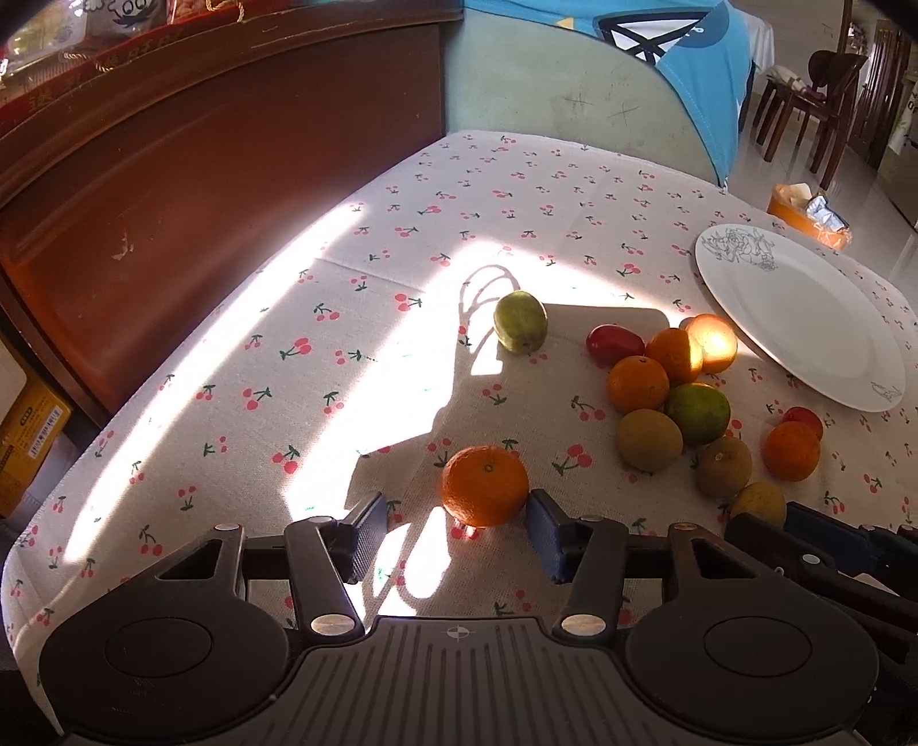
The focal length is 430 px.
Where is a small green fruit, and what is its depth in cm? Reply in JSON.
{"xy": [520, 329], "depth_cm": 21.0}
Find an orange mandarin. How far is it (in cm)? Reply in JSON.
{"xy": [485, 485], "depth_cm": 15.2}
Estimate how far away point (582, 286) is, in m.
0.257
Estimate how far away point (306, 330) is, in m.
0.231
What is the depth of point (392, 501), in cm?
17.4
